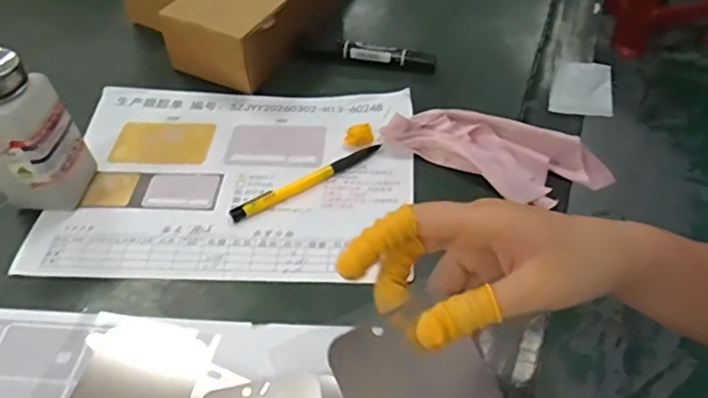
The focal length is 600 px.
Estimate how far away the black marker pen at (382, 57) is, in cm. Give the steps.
Edges: (340, 49), (436, 65)
True size parallel to the image plane ≈ 9.9 cm
Apparent size = √((436 - 340)² + (65 - 49)²) = 97 px
Distance from the camera = focal length × true size / apparent size = 600 × 9.9 / 97 = 61.2 cm
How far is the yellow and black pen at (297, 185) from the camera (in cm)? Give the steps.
Edges: (231, 218), (379, 147)
True size parallel to the image plane ≈ 13.8 cm
Apparent size = √((379 - 231)² + (218 - 147)²) = 164 px
Distance from the camera = focal length × true size / apparent size = 600 × 13.8 / 164 = 50.5 cm
